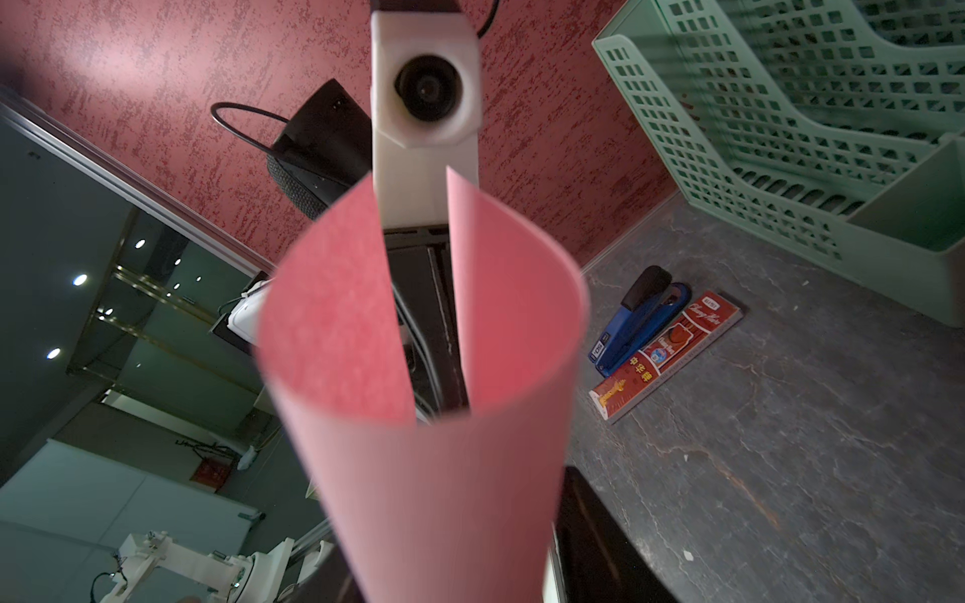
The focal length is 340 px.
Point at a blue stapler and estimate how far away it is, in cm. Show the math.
Position in the image: (655, 298)
Edges: (620, 306), (652, 337)
Apparent size = sqrt((652 - 620)^2 + (337 - 306)^2) = 45 px
Physical size ≈ 5.7 cm
Depth = focal length * physical size / apparent size = 340 * 5.7 / 45 = 43.1 cm
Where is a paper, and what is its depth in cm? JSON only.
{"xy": [417, 554], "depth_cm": 4.4}
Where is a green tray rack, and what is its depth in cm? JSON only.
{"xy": [852, 195], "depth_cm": 36.1}
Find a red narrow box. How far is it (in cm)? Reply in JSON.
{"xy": [711, 315], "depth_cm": 39.4}
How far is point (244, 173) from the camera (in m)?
0.611
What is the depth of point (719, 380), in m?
0.366
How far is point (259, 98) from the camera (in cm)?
54.9
